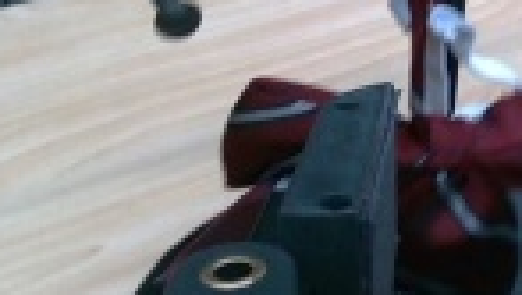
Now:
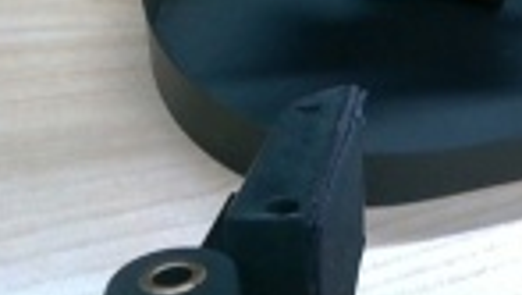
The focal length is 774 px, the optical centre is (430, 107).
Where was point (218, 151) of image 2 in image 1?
out of view
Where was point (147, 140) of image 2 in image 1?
out of view
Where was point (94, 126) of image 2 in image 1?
out of view
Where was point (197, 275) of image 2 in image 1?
on the gripper
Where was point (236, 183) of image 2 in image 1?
out of view
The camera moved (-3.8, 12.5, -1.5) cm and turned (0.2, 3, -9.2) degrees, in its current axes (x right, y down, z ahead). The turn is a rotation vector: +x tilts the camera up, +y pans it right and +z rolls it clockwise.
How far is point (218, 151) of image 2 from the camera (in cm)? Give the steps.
In image 1: out of view, so can't triangulate
Depth by eye ≈ 25.0 cm
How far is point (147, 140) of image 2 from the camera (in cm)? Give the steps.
In image 1: out of view, so can't triangulate
Depth by eye ≈ 25.5 cm
